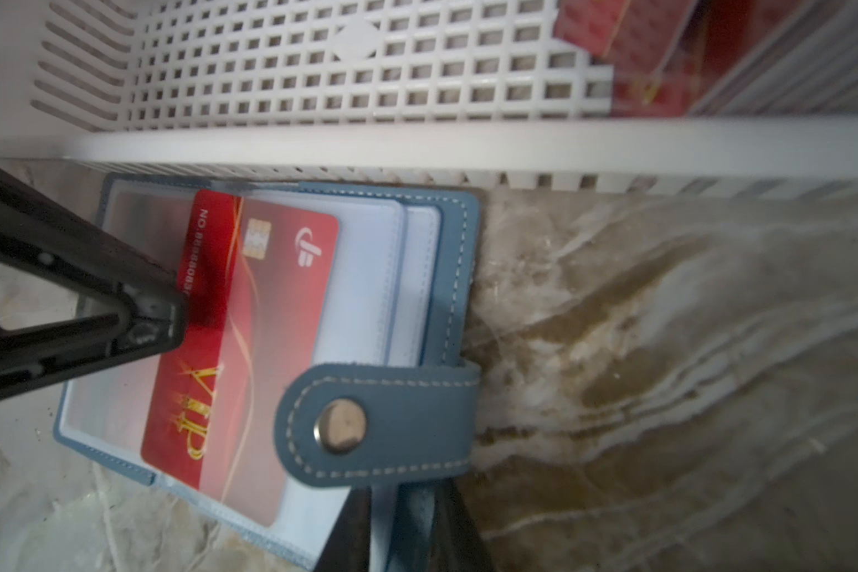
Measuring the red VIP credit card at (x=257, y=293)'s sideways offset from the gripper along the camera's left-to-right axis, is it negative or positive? negative
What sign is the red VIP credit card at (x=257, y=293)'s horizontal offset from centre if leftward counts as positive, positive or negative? positive
